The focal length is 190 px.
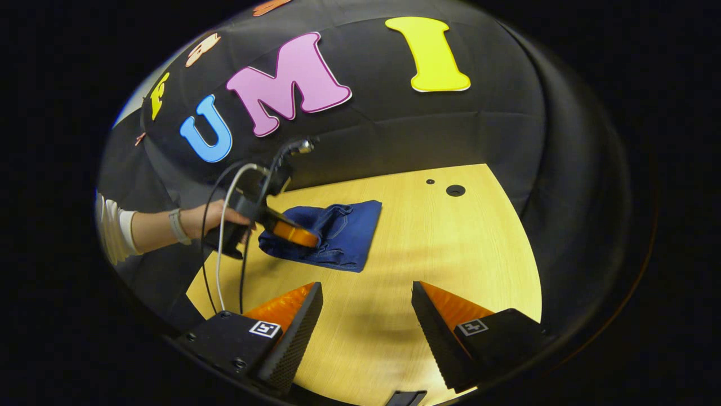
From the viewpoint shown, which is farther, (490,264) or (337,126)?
(337,126)

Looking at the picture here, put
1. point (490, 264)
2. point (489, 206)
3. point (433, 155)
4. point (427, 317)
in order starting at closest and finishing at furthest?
point (427, 317) < point (490, 264) < point (489, 206) < point (433, 155)

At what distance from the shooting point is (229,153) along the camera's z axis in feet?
1.973

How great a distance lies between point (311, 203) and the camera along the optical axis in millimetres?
660

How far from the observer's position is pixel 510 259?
0.251m

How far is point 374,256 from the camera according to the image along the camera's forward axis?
0.387 metres

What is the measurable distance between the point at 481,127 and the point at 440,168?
0.220 metres

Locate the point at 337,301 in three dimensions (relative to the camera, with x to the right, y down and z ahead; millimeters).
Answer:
(-50, 218, 320)

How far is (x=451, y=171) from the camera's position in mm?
527

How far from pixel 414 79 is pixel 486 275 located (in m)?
0.527

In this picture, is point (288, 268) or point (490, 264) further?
point (288, 268)

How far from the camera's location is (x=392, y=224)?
447 mm

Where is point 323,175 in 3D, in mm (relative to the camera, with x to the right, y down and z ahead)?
(-150, -143, 680)

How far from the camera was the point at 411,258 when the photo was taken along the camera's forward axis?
0.350 metres

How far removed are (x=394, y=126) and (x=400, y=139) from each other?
0.052m

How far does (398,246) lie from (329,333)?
258 mm

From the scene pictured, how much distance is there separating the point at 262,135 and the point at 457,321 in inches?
28.30

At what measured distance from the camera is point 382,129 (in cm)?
48.4

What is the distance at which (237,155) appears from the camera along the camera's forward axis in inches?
24.12

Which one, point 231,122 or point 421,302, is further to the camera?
point 231,122

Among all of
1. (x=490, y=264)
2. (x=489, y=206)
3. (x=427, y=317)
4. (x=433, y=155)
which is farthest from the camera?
(x=433, y=155)

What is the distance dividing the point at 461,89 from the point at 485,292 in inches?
20.97

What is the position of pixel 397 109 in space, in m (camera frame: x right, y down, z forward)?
(0.098, -0.306, 0.421)
